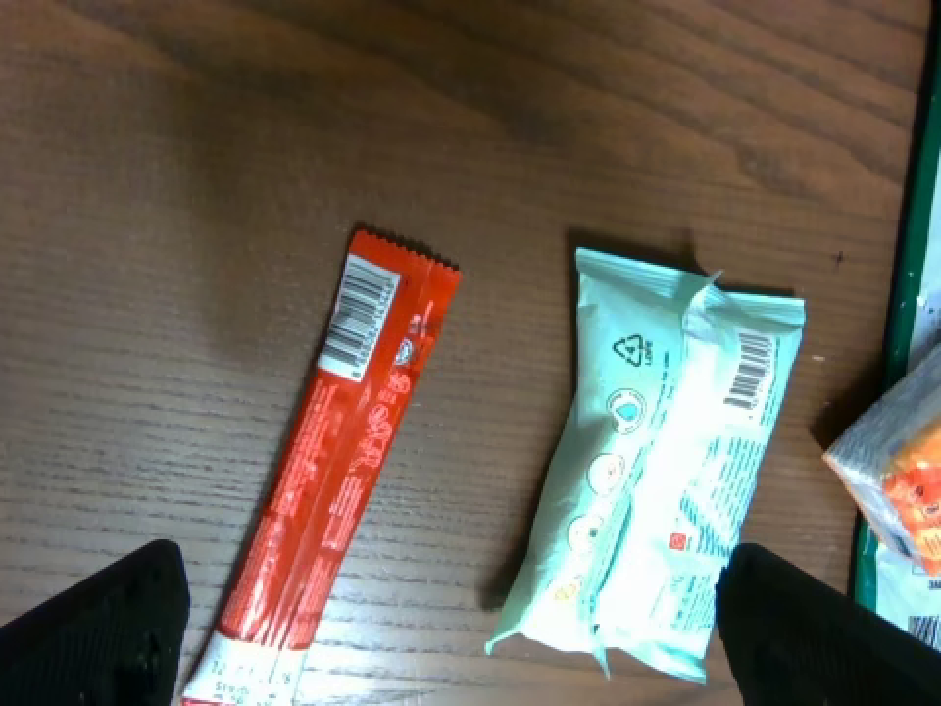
> how far ahead of the gripper tips is the red snack bag located at column 396, row 287 along its axis
Tell me briefly.
About 10.1 cm along the axis.
> Is the gripper to the left of the red snack bag located at column 396, row 287 in the image? Write 1 for yes and 0 for no.
0
